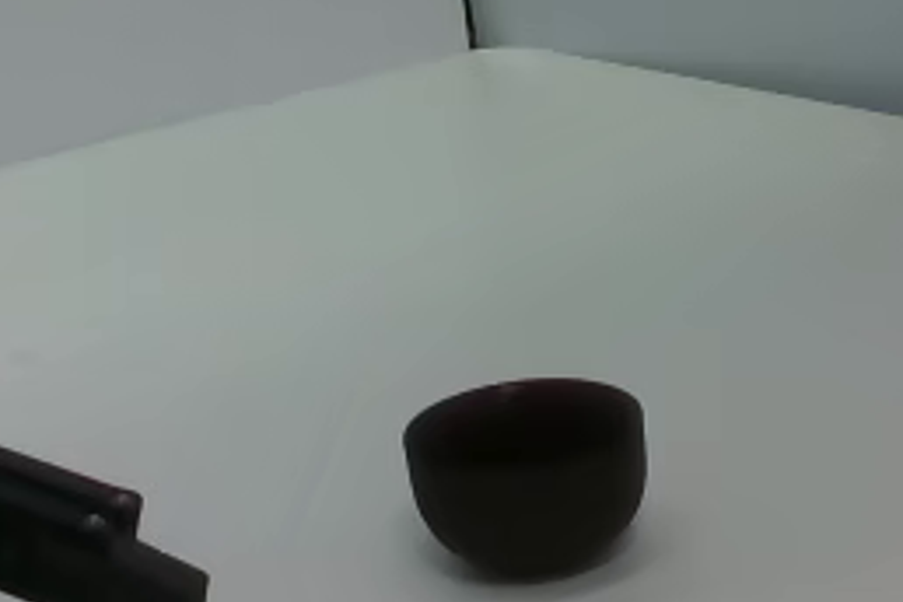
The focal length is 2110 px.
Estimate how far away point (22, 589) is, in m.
0.39
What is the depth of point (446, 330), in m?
0.60
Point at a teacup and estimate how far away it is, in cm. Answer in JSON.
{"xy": [526, 474], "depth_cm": 42.7}
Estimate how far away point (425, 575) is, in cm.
45.0
